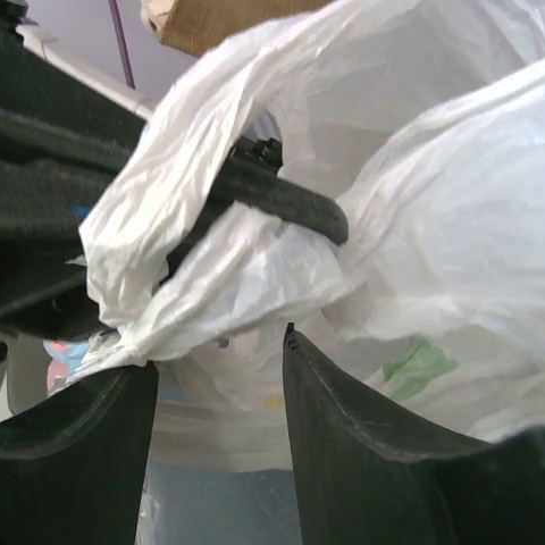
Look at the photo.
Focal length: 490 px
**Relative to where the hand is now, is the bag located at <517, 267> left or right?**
Right

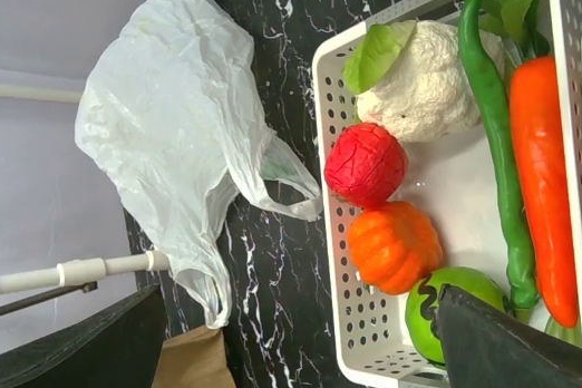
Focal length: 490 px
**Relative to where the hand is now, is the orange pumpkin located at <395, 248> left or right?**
Right

